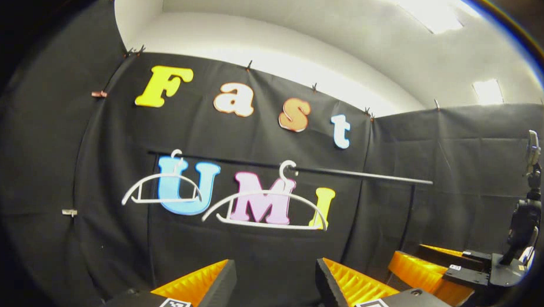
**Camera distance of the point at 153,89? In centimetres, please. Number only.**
87.5

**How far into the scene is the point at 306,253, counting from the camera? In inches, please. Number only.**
36.6

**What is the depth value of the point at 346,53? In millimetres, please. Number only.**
2179

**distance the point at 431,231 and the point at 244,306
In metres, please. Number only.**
1.250

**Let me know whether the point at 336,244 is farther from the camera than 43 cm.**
Yes.

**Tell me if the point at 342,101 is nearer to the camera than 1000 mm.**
No.

